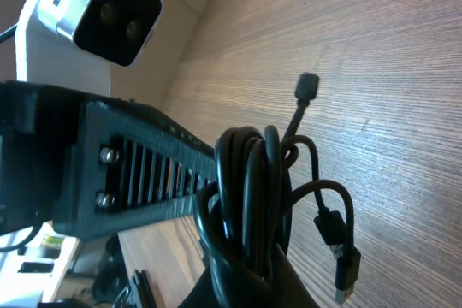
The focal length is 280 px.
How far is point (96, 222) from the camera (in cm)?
12.2
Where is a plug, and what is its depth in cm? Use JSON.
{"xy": [349, 261], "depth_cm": 13.9}
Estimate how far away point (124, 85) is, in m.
0.793
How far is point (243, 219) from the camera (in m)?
0.072
